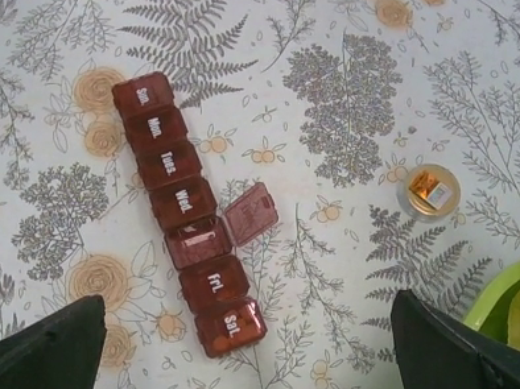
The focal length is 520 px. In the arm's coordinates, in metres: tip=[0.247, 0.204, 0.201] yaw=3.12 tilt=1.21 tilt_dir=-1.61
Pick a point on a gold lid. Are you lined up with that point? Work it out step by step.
Gold lid: at (433, 193)
Going straight down, the gripper lands at: (237, 371)
Offset right in the image: about 0.130 m
Offset up in the image: about 0.118 m
Image right, in the arm's axes = (cos(yaw), sin(yaw)) = (cos(3.12), sin(3.12)) = (-1.000, 0.022)
Image up, in the arm's axes = (-sin(yaw), cos(yaw)) = (-0.022, -1.000)
Move = offset right * image right + offset up * image up = 0.130 * (-1.000, 0.022) + 0.118 * (-0.022, -1.000) = (-0.133, -0.115) m
New position = tip + move = (0.247, 0.204) + (-0.133, -0.115) = (0.114, 0.089) m
Length of the move = sqrt((-0.133)^2 + (-0.115)^2) = 0.176 m
Lined up (within 0.02 m)? 0.176 >= 0.02, so no
